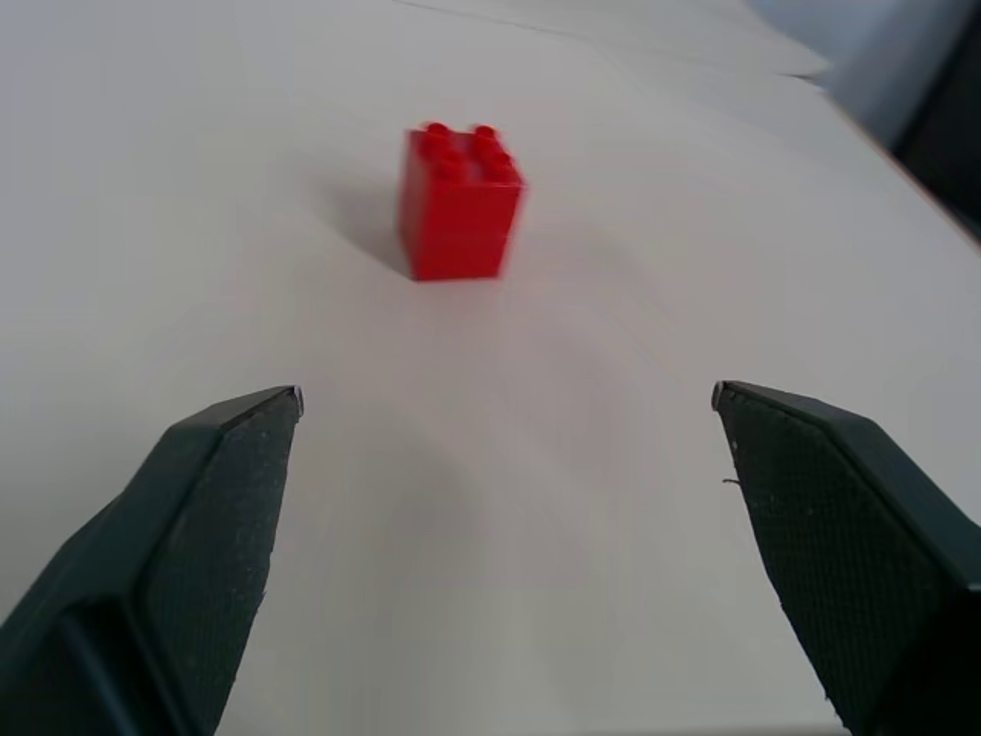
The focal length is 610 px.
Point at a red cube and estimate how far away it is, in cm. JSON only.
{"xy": [462, 180], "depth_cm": 17.8}
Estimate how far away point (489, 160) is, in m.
0.185
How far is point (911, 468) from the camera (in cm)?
6.7
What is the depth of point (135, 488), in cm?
6.6
